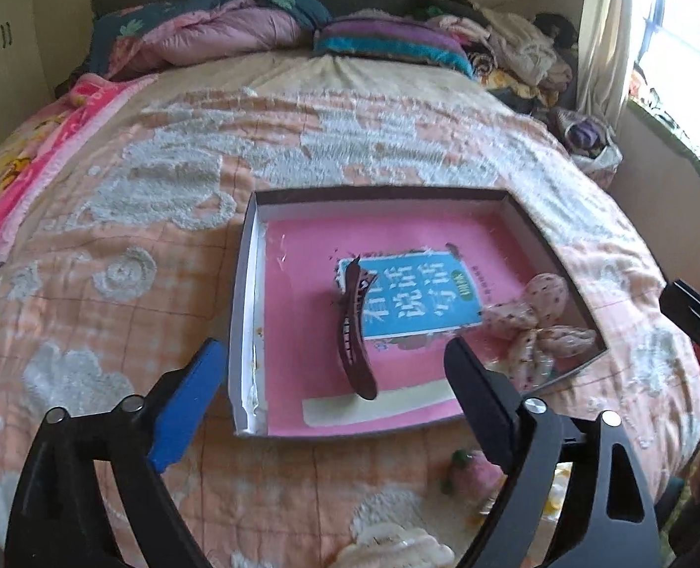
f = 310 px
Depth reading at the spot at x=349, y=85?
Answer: 62.8 cm.
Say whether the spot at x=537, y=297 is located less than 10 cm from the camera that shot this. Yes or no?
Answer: No.
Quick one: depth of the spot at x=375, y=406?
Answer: 20.1 cm.
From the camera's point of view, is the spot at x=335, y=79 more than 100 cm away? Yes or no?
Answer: No.
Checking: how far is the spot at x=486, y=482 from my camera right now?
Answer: 15.2 cm.
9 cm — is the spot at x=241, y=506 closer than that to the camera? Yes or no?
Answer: No.
